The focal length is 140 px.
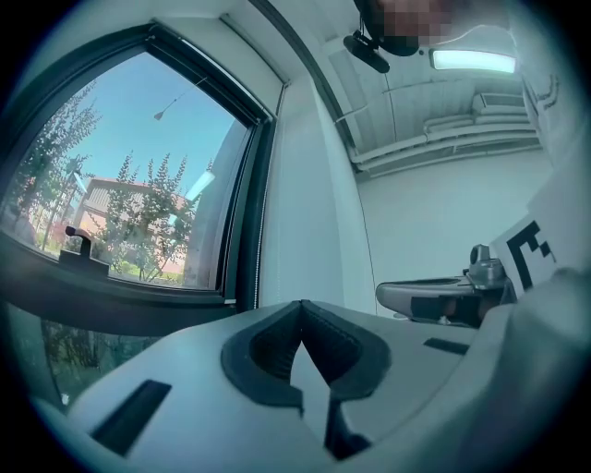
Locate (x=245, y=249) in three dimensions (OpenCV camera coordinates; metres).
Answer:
(-0.147, 0.042, 0.376)

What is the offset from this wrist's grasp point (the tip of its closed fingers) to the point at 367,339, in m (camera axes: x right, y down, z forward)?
(0.024, -0.005, -0.059)

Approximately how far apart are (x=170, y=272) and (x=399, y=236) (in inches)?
72.69

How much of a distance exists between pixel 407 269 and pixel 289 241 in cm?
154.5

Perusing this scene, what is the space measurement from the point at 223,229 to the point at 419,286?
0.429 meters

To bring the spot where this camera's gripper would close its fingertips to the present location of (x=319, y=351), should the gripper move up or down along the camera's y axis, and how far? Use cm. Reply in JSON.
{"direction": "down", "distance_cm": 2.8}

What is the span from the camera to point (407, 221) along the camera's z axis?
1376 millimetres

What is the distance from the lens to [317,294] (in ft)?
0.876

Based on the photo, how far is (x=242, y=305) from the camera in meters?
0.325

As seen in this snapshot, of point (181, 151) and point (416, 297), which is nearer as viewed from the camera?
point (416, 297)

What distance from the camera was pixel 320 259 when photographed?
28.3 centimetres

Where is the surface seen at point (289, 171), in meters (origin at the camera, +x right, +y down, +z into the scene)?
(-0.025, -0.201, 0.417)

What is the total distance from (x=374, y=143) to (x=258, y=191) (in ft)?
6.428

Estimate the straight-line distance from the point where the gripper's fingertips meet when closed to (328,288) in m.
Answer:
0.165

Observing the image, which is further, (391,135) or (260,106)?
(391,135)

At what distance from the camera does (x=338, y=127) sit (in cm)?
132.4

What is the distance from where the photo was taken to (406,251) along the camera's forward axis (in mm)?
1302

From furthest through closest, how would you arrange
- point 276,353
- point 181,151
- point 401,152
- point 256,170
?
point 401,152 > point 256,170 > point 181,151 > point 276,353

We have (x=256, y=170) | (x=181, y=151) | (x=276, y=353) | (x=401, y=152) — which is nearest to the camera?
(x=276, y=353)

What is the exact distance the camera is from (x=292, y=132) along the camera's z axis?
47.9 centimetres

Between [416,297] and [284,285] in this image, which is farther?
[284,285]

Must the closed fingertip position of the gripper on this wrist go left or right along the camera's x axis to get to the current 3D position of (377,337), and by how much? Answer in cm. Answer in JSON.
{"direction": "right", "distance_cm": 2.8}

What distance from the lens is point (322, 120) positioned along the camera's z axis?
1.426 feet

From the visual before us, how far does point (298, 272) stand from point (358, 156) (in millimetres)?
1645

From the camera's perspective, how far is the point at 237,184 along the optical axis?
420 mm

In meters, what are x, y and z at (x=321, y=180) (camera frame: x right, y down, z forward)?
(0.061, -0.136, 0.334)

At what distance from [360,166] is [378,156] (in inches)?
9.89
